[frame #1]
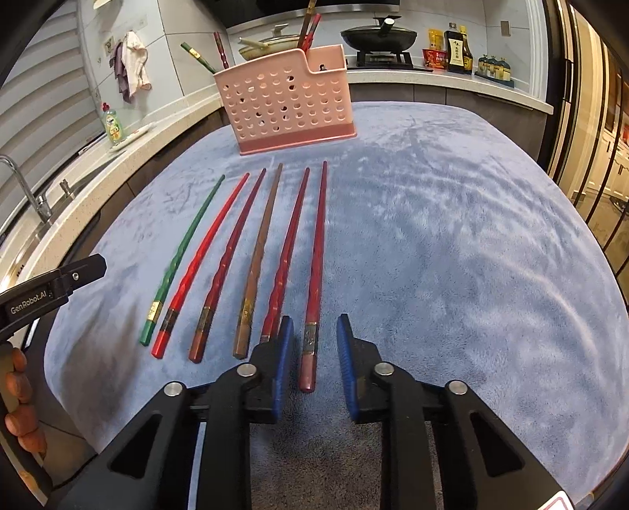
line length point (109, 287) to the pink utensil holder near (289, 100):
32.5 cm
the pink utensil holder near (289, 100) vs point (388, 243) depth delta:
10.4 cm
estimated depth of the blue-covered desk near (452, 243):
15.8 cm
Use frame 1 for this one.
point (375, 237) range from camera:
17.6 cm
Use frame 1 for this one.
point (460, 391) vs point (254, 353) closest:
Point (460, 391)
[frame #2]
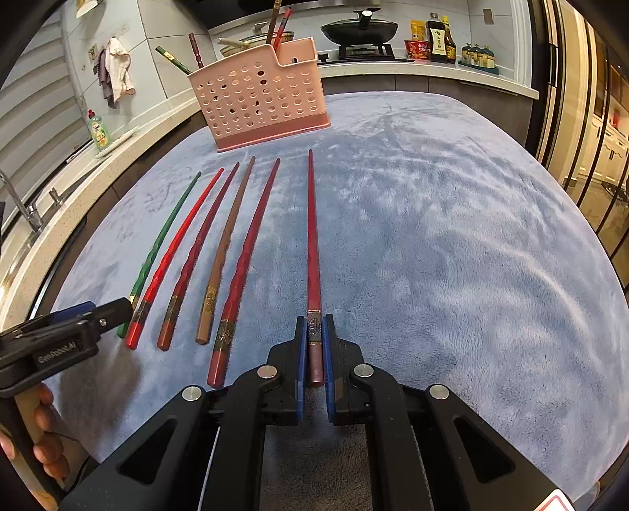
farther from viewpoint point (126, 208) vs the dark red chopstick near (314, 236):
Point (126, 208)
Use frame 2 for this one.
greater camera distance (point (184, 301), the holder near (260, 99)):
The holder near (260, 99)
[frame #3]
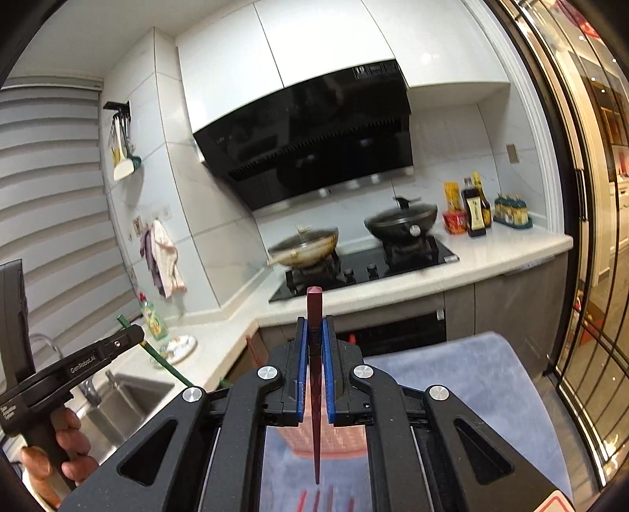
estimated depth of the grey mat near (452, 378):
40.1 cm
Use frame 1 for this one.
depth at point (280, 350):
9.2 cm
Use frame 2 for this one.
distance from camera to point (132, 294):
16.5 cm
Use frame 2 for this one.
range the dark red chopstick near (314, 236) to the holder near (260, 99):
24.6 cm
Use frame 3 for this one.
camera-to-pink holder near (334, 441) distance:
31.0 cm
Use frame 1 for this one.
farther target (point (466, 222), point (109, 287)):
Point (109, 287)
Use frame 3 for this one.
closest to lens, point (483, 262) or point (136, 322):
Point (483, 262)
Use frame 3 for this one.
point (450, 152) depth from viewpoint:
106.7 cm
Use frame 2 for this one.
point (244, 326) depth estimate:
13.3 cm
